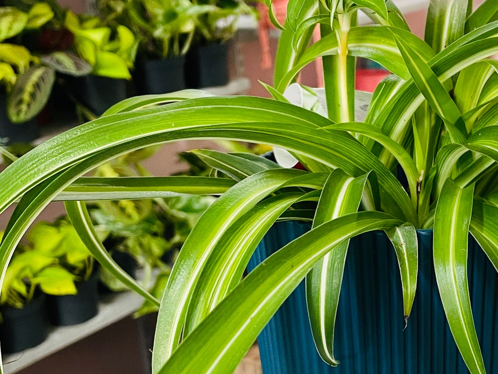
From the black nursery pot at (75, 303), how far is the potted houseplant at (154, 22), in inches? My estimate is 21.6 inches.
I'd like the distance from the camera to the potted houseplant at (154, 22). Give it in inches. About 82.5 inches from the camera.
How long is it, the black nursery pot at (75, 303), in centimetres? Roughly 10.6 centimetres at its longest.
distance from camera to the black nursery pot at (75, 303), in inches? About 78.5 inches from the camera.
